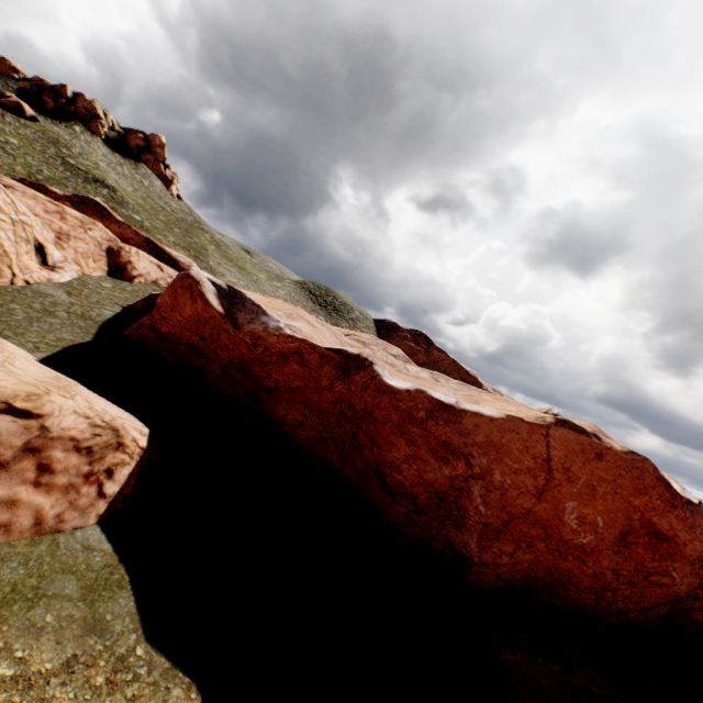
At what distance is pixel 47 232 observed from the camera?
76.9 ft

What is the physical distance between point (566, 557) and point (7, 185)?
132 ft

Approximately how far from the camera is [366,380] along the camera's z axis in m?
15.6

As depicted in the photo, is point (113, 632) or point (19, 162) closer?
point (113, 632)

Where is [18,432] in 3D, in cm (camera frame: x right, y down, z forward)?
(-923, 223, 973)

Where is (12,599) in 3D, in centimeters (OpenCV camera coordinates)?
(-766, 560, 794)

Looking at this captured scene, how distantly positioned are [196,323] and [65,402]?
8390 millimetres

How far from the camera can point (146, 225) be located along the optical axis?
42906 mm

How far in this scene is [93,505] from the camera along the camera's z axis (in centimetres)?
1042

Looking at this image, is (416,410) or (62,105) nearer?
(416,410)

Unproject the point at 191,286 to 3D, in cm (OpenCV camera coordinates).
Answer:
(-833, -341, 1833)

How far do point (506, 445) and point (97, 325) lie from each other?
21970 millimetres

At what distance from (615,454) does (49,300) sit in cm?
2924

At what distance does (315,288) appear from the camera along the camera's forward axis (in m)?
65.1

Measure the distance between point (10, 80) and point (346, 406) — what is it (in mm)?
77063

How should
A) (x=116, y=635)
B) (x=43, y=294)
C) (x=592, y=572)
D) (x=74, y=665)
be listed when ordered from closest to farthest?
(x=74, y=665) < (x=116, y=635) < (x=592, y=572) < (x=43, y=294)

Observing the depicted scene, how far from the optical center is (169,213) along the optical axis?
54.8 metres

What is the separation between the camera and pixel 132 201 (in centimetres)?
4738

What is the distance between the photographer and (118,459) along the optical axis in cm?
1131

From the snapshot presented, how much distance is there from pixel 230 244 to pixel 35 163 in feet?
93.3

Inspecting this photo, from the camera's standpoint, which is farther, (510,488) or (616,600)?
(616,600)

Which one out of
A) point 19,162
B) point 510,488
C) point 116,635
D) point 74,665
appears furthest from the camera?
point 19,162

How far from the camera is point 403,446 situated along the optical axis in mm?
14906
